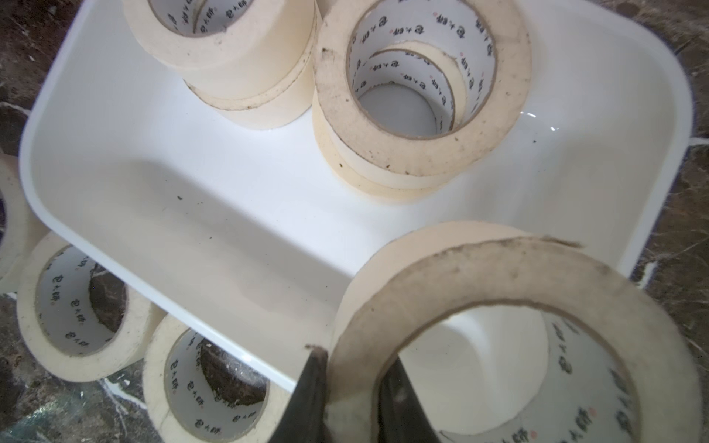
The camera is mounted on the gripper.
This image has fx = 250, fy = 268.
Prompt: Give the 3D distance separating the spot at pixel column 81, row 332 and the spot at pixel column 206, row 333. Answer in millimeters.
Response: 164 mm or so.

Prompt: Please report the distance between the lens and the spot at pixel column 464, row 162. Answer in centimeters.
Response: 12.9 cm.

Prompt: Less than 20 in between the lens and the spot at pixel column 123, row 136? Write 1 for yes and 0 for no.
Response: 1

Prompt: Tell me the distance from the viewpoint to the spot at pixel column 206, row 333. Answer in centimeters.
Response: It's about 14.1 cm away.

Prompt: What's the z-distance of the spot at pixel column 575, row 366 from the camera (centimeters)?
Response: Its depth is about 9.2 cm.

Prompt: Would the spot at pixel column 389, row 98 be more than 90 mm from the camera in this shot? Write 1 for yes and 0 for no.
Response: 1

